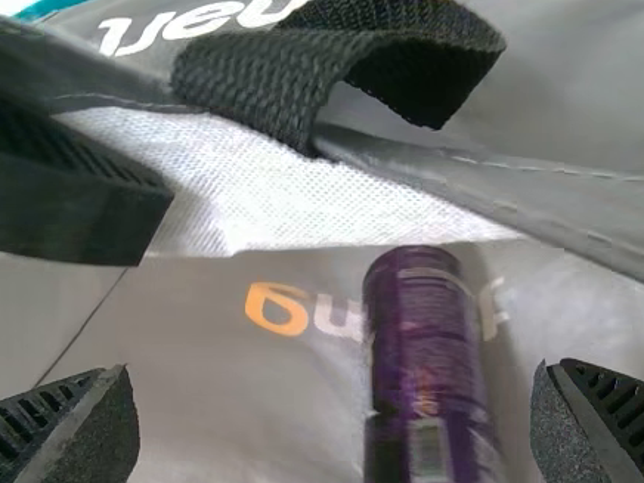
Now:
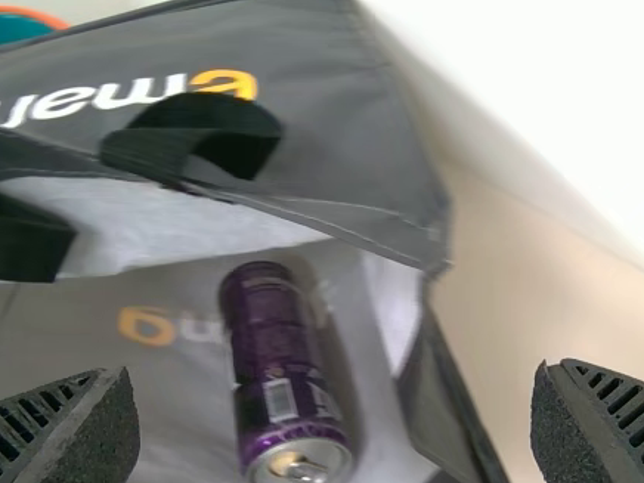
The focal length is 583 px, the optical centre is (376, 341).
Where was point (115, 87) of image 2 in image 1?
[270, 1]
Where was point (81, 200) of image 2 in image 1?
[183, 146]
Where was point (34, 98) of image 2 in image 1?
[174, 15]
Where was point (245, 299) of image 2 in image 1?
[399, 294]
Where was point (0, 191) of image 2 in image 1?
[73, 126]
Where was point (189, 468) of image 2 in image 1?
out of view
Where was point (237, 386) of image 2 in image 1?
[373, 414]
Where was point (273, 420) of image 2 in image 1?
[416, 480]
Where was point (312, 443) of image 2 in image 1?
out of view
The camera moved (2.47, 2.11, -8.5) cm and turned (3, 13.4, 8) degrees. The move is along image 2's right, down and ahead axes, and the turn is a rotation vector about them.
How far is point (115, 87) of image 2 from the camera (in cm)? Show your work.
Match in image 1: (270, 1)
Lens distortion: small
With the camera's turn undone = (270, 1) rotated by (-3, -13.4, -8) degrees = (77, 43)
Shift in y = 43 − 87 = -44 px
Pixels from centre = 43 − 341 = -298 px
Depth = (focal length × move down − pixels from centre × move ahead) / shift = (583 × 2.11 − (-298) × (-8.5)) / (-44) = (1230.13 − 2533) / (-44) = -1302.87 / (-44) = 29.6 cm
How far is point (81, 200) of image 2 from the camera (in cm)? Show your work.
Match in image 1: (183, 146)
Lens distortion: small
With the camera's turn undone = (183, 146) rotated by (-3, -13.4, -8) degrees = (-7, 200)
Shift in x = -7 − 81 = -88 px
Pixels from centre = -7 − 376 = -383 px
Depth = (focal length × move right − pixels from centre × move ahead) / shift = (583 × 2.47 − (-383) × (-8.5)) / (-88) = (1440.01 − 3255.5) / (-88) = -1815.49 / (-88) = 20.6 cm
